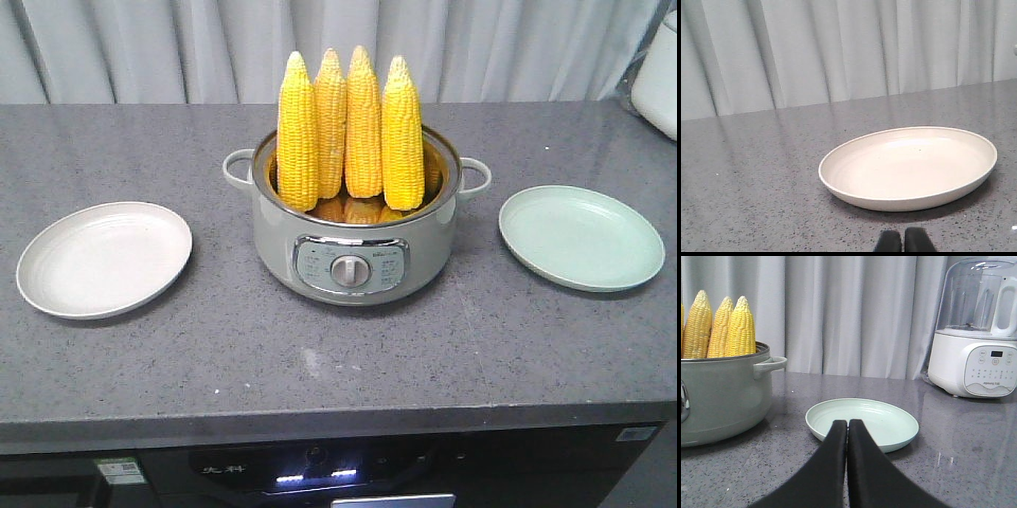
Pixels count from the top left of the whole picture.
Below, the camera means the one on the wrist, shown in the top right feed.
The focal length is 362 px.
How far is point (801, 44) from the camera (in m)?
0.753
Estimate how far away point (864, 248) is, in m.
0.292
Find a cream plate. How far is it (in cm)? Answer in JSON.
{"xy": [907, 167], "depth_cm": 41.8}
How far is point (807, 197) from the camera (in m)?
0.386
